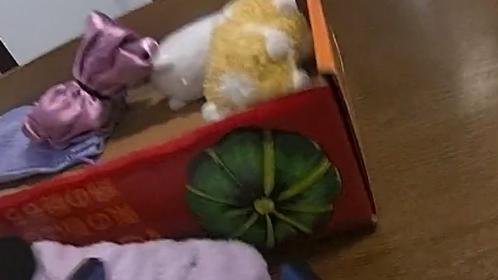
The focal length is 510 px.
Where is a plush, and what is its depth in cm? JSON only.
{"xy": [179, 64], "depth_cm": 33.1}
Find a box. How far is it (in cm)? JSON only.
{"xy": [273, 174], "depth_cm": 17.7}
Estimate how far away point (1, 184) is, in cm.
40.3
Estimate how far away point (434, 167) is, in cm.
20.0
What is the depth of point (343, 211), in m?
0.18
